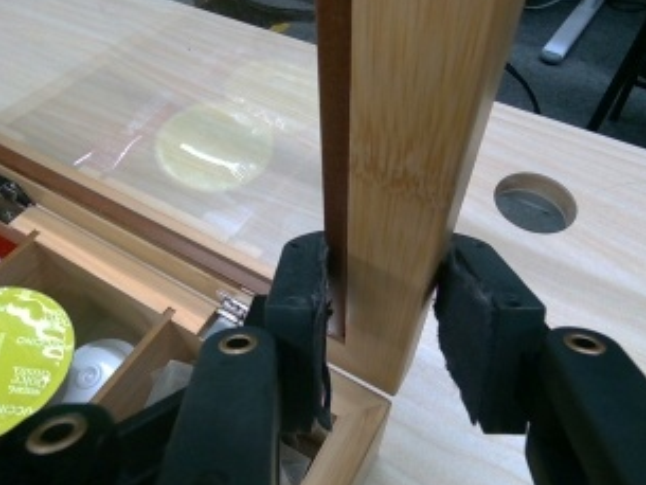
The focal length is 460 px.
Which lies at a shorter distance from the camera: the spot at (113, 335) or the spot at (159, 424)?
the spot at (159, 424)

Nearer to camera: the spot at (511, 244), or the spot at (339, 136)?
the spot at (339, 136)

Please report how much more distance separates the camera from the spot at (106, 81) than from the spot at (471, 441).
167 mm

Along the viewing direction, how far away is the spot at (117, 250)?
176 mm

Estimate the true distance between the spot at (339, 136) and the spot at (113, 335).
188 mm

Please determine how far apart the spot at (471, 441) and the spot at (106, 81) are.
361 mm

